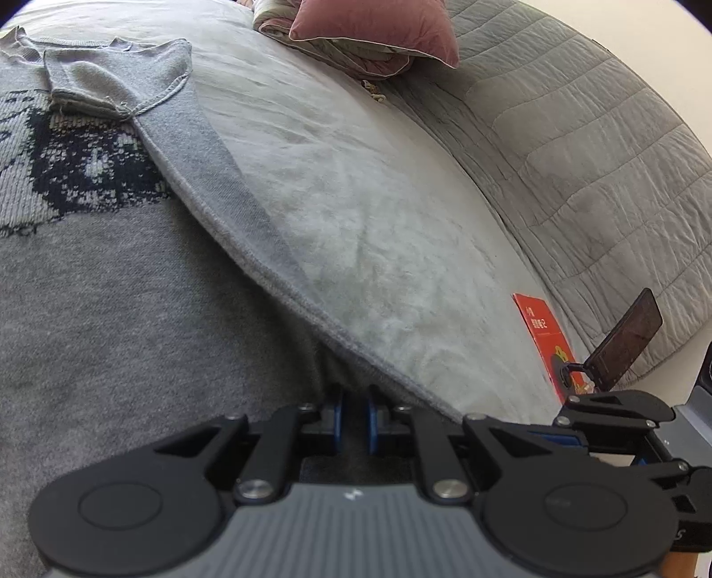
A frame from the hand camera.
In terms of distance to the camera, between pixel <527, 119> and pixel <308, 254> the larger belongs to pixel <527, 119>.
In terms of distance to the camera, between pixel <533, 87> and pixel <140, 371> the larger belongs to pixel <533, 87>.
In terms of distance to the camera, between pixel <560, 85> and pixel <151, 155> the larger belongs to pixel <560, 85>.
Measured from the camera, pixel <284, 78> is 16.7 inches away.
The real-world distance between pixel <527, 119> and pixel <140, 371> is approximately 35.1 inches.
